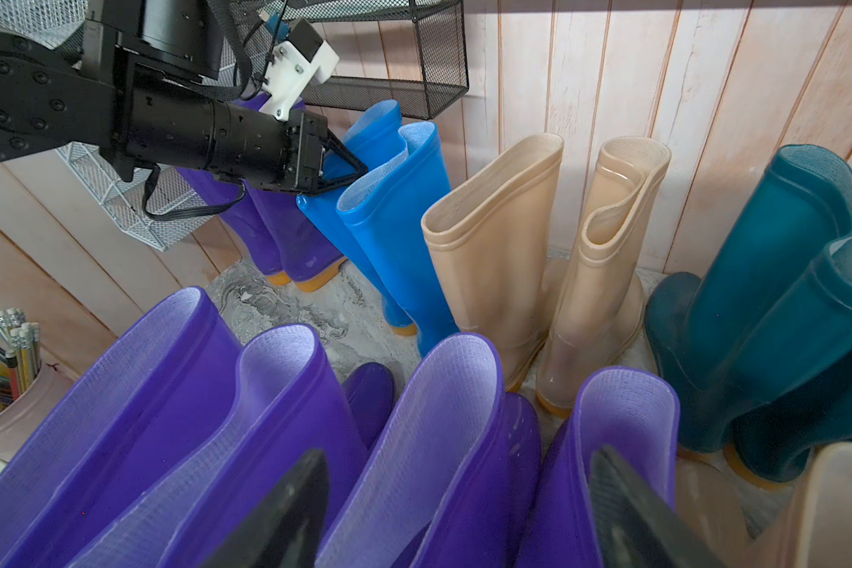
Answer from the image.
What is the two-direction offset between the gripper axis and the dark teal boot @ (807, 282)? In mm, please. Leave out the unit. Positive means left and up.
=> (-214, -25)
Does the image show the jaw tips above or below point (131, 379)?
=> below
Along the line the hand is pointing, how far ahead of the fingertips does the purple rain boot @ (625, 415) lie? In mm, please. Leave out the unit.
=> 61
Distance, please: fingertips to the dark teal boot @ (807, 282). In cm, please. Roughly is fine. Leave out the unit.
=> 26
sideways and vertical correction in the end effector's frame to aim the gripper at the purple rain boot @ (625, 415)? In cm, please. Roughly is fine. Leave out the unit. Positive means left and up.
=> (-8, -5)
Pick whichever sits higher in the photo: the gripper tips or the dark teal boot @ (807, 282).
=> the dark teal boot @ (807, 282)
